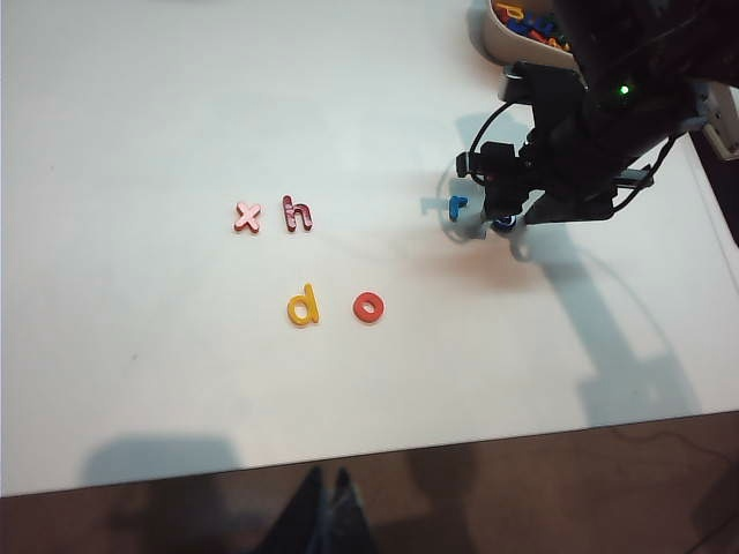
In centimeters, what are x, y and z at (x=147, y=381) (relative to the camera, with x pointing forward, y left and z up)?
(37.1, 16.4, -7.3)

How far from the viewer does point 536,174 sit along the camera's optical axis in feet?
1.32

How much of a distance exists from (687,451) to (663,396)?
1092 mm

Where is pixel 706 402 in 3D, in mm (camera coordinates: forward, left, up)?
(484, -300, -114)

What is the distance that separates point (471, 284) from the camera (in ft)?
1.53

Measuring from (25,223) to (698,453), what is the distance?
1546mm

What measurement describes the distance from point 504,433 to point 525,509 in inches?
35.71

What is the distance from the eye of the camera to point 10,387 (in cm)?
35.0

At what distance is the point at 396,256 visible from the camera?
45.9cm

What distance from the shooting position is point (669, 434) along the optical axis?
1.36 meters

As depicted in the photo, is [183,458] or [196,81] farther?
[196,81]

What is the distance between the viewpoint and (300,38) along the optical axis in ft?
1.71

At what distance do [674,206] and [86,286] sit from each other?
0.57 metres

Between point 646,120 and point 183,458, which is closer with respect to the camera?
point 646,120

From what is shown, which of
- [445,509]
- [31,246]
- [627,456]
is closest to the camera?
[31,246]

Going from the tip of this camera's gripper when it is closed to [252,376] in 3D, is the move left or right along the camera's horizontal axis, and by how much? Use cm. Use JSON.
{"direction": "left", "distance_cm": 8.5}

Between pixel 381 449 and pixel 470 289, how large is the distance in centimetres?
16.0

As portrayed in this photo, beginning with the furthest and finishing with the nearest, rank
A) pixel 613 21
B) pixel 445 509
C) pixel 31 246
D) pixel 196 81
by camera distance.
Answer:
pixel 445 509 → pixel 196 81 → pixel 31 246 → pixel 613 21

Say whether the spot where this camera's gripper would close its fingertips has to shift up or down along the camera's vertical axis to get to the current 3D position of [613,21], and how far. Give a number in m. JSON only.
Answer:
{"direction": "up", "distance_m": 0.185}

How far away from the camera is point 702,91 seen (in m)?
0.30

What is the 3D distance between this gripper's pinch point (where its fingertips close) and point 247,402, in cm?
30.6

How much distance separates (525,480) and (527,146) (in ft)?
3.35

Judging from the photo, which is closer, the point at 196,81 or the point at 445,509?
the point at 196,81

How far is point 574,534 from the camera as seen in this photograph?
121.2 centimetres

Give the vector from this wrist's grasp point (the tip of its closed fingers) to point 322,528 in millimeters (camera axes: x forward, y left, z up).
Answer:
(-6, 0, -4)

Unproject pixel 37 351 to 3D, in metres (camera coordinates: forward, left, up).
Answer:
(0.361, 0.234, -0.050)

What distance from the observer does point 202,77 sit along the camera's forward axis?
18.75 inches
